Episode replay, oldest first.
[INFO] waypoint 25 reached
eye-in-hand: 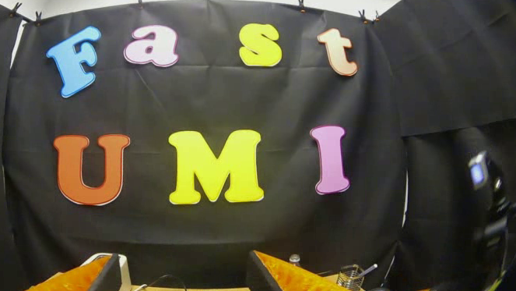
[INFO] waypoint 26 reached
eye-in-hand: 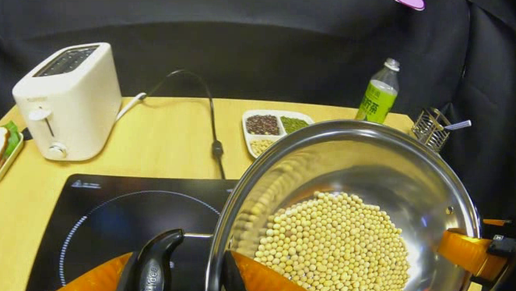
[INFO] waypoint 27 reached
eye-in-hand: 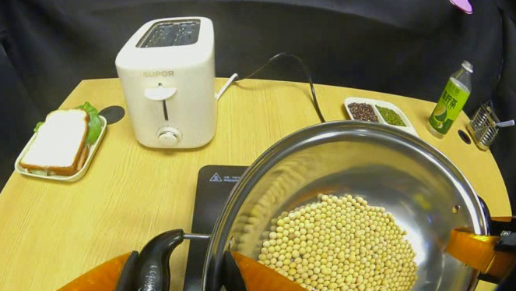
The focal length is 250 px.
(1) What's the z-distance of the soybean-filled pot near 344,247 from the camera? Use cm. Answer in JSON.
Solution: {"value_cm": 20.1}
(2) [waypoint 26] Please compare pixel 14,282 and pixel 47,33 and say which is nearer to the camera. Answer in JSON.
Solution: {"value": "pixel 14,282"}
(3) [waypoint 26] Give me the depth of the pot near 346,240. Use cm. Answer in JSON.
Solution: {"value_cm": 20.8}
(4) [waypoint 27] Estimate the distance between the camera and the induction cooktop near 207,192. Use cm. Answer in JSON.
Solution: {"value_cm": 25.1}
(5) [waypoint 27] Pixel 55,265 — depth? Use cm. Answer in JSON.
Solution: {"value_cm": 18.0}
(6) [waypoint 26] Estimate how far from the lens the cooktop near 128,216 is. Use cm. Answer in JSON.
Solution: {"value_cm": 22.7}
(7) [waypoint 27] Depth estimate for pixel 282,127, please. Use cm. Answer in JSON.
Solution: {"value_cm": 41.6}
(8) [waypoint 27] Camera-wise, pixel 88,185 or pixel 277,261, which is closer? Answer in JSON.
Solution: {"value": "pixel 277,261"}
